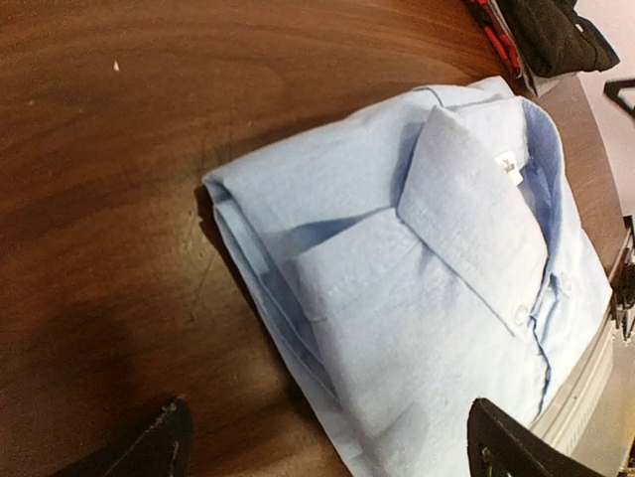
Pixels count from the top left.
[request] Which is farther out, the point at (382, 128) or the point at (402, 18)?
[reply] point at (402, 18)
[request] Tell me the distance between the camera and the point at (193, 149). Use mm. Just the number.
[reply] 120
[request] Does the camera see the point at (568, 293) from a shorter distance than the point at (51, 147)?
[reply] Nope
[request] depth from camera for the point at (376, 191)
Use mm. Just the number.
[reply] 126
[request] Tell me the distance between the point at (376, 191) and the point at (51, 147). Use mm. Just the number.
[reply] 128
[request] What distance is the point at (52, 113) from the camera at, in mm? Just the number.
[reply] 92
